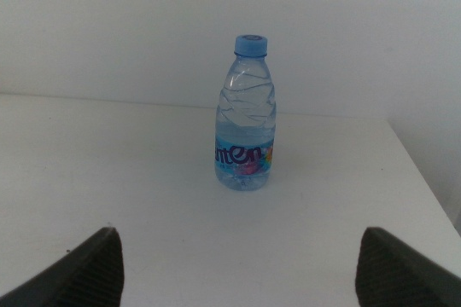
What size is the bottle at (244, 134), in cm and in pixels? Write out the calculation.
Real size ≈ 16.7 cm
Edges: (243, 190), (248, 35)
Apparent size = sqrt((248 - 243)^2 + (190 - 35)^2) = 155 px
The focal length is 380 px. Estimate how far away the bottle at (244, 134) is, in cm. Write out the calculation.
Depth = focal length * real size / apparent size = 380 * 16.7 / 155 = 40.9 cm
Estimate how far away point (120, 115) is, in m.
0.603
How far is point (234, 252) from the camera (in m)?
0.353
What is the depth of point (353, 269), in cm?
34.3
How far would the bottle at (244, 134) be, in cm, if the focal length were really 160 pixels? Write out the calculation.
Depth = focal length * real size / apparent size = 160 * 16.7 / 155 = 17.2 cm
